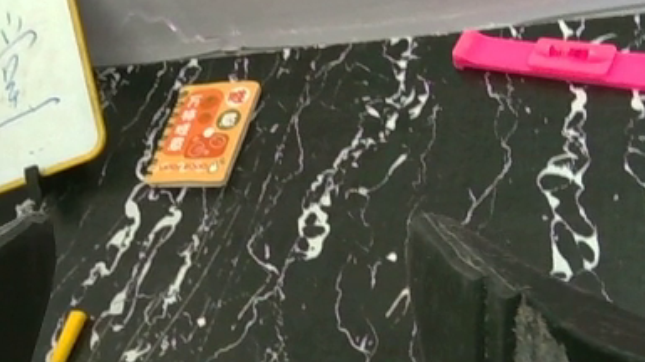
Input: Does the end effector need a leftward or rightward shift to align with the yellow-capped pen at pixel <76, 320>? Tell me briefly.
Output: Left, judging by the image.
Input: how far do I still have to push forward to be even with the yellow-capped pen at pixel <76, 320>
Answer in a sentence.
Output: The yellow-capped pen at pixel <76, 320> is 13.2 centimeters ahead.
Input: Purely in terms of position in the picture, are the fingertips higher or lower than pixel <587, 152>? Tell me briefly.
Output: In the picture, the fingertips appear lower than pixel <587, 152>.
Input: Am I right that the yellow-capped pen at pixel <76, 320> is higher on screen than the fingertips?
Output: No.
